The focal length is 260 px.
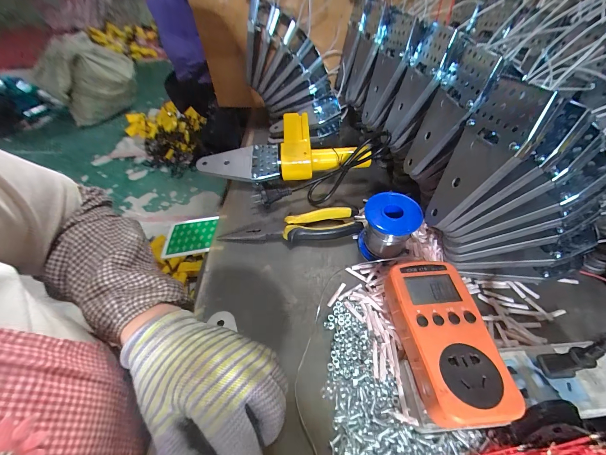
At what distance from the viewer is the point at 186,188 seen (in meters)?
1.767

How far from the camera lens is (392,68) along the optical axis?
330 mm

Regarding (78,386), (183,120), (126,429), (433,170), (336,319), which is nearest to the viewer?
(78,386)

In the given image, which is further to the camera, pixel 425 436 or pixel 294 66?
pixel 294 66

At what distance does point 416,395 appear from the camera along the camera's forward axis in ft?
0.675

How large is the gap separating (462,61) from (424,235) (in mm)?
191

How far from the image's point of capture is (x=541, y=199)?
222mm

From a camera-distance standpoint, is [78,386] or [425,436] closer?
[78,386]

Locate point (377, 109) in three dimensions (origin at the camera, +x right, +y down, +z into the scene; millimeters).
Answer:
(109, -172, 374)

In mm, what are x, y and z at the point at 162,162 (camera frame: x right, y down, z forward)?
(-1092, -501, 1979)

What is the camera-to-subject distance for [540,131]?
7.13 inches

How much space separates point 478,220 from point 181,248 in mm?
364

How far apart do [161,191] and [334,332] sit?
182.5 cm

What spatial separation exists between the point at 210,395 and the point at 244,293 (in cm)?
13.7

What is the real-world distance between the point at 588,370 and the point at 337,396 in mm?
208

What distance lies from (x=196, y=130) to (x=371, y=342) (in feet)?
7.201

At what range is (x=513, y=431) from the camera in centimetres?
19.2

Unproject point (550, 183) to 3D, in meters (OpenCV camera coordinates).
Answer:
(0.203, -0.036, 0.210)

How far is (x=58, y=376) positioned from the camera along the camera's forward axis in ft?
0.538

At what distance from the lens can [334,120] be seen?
45.6cm

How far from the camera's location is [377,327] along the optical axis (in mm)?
260

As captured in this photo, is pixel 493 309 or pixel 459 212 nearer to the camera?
pixel 459 212

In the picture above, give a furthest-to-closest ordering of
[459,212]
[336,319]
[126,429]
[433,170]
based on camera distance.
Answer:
[433,170], [336,319], [459,212], [126,429]
